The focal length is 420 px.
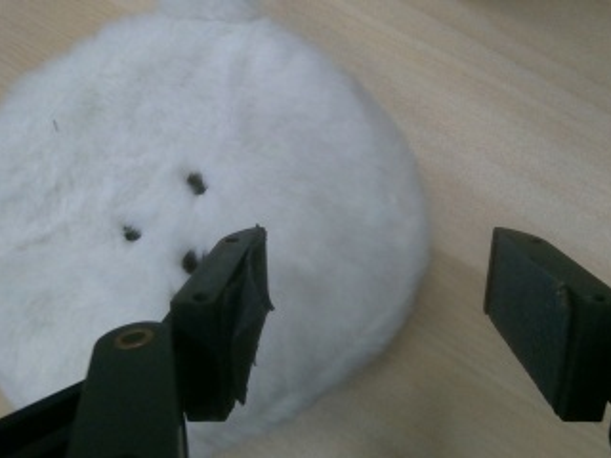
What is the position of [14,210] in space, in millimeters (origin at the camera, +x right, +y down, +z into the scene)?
(-110, -7, 166)

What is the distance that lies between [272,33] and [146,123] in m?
0.056

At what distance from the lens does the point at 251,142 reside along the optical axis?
149mm

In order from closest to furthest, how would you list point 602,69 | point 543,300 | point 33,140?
point 543,300 < point 602,69 < point 33,140

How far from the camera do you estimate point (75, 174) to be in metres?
0.162

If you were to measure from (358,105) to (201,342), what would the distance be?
0.328 feet

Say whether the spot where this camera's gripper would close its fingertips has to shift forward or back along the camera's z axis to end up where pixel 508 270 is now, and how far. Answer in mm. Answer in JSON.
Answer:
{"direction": "back", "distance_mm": 25}

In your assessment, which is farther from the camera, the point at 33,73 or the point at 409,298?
the point at 33,73

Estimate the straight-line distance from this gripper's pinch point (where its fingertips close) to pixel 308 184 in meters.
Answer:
0.042

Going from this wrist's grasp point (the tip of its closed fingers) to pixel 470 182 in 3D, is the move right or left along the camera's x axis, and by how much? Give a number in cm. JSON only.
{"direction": "right", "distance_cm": 3.6}

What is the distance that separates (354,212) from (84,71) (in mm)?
114

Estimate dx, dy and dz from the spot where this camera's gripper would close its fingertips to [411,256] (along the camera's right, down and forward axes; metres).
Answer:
(0.017, 0.003, 0.024)

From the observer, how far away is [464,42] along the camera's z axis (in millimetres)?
133

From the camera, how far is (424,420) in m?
0.132

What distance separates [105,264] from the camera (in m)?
0.157

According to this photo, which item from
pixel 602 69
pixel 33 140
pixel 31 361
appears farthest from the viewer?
pixel 33 140

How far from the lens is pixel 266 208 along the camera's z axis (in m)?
0.145

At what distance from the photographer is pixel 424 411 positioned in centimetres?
13.2

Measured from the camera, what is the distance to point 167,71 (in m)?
0.155

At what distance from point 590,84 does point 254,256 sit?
117 millimetres

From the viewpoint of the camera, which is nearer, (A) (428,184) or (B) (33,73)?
(A) (428,184)

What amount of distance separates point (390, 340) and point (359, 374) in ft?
0.051

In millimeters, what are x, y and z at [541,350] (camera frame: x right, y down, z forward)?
(44, 23, 74)

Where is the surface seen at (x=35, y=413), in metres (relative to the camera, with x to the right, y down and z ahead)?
(-0.039, 0.027, 0.064)

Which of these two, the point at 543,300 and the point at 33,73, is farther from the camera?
the point at 33,73

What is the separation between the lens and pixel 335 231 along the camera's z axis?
141mm

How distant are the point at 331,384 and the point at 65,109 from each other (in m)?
0.141
